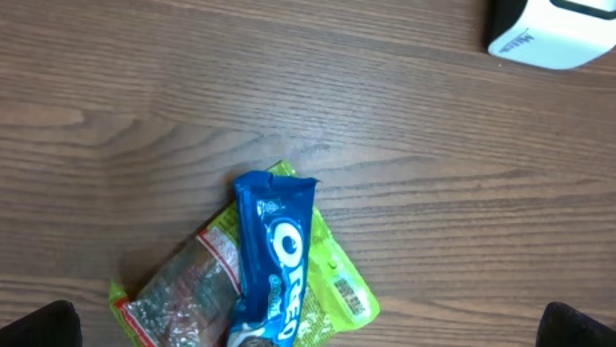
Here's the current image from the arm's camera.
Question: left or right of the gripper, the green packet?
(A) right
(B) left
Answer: B

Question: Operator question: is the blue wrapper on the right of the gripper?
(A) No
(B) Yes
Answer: A

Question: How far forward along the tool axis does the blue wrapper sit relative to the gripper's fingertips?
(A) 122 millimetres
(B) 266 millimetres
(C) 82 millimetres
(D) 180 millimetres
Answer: D

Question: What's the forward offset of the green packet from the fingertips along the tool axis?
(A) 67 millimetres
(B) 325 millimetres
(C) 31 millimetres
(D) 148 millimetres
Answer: D

